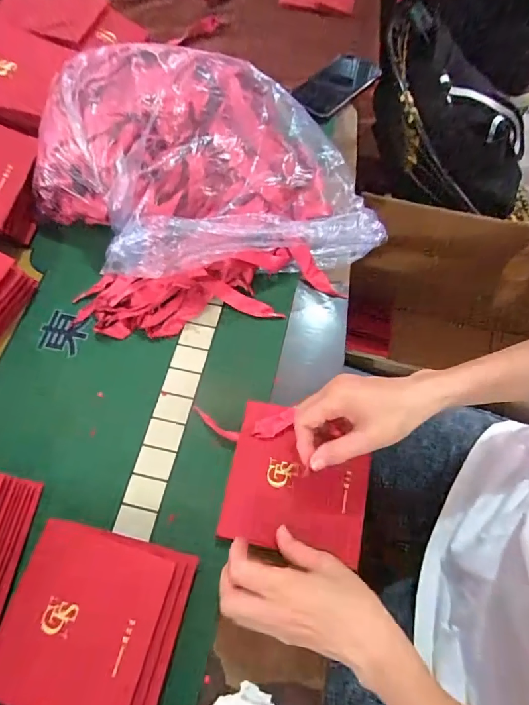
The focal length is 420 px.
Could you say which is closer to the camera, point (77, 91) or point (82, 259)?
point (77, 91)

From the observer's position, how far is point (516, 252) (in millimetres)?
750

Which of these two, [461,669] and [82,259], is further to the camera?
[82,259]

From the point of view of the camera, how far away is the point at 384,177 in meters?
0.73

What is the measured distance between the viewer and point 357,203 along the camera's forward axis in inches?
20.75

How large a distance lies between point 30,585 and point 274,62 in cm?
102.0

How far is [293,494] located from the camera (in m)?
0.41

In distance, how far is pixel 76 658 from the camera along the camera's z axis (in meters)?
0.35

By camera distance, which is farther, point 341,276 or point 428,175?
point 428,175

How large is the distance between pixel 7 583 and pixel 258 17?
993mm

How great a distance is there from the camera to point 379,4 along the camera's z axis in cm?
81.9

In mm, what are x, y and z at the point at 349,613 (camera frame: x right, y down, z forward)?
(66, 202, 324)

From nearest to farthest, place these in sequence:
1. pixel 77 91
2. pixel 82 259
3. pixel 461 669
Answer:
1. pixel 461 669
2. pixel 77 91
3. pixel 82 259

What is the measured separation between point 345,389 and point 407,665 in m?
0.21

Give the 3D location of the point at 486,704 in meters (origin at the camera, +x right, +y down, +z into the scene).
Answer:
(0.209, 0.331, 0.394)

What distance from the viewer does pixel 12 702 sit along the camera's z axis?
0.34 m

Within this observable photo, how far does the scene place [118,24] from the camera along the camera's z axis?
0.71 metres

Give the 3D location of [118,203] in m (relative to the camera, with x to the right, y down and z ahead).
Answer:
(-0.159, -0.163, 0.456)

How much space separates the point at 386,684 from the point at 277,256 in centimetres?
42.5

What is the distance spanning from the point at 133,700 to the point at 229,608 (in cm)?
10.6

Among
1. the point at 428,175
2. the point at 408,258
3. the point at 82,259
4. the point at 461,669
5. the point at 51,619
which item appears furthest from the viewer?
the point at 408,258

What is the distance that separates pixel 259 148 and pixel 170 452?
1.252ft

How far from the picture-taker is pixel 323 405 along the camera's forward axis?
369 mm
